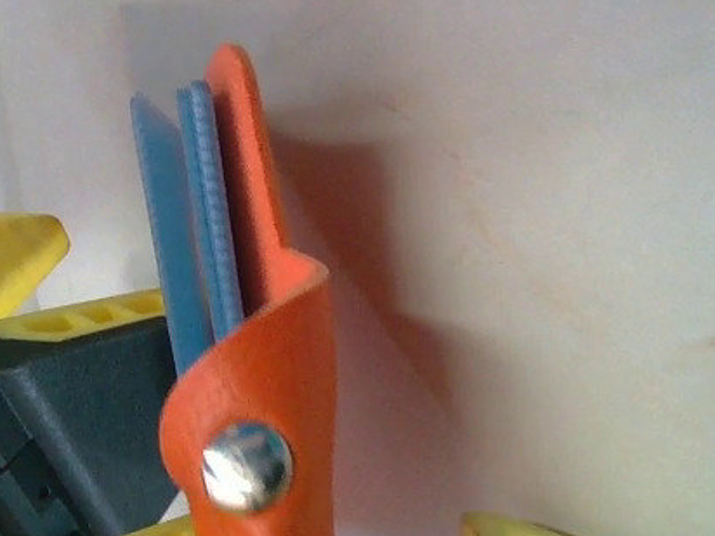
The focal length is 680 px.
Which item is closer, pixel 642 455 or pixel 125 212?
pixel 642 455

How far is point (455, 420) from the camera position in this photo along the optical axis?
10.8cm

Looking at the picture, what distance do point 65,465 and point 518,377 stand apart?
0.310 ft

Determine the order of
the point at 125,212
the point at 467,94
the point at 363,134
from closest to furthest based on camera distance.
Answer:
the point at 467,94 < the point at 363,134 < the point at 125,212

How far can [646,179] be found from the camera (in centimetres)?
7.4

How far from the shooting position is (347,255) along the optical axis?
13.0 cm

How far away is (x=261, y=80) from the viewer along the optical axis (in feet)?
0.497

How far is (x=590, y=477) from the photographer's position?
8.6cm

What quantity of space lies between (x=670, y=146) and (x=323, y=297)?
0.041 meters

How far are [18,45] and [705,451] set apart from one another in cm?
52.5

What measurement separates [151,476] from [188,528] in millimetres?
73

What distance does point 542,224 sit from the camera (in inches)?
3.45

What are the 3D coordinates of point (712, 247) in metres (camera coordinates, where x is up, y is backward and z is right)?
(0.002, -0.069, 0.035)

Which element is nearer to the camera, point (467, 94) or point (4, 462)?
point (467, 94)

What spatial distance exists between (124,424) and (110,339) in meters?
0.019

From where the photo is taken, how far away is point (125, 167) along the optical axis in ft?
0.870

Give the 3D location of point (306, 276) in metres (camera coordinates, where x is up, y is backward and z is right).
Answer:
(-0.001, -0.085, -0.006)

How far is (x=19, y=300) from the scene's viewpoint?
0.244 meters

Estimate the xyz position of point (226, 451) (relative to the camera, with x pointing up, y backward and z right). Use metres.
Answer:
(-0.019, -0.069, -0.013)

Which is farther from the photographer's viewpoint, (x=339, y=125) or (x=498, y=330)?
(x=339, y=125)

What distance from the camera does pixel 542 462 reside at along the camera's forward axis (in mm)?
93

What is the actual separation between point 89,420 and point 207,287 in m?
0.055

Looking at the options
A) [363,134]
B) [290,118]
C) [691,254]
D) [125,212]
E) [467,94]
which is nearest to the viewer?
[691,254]
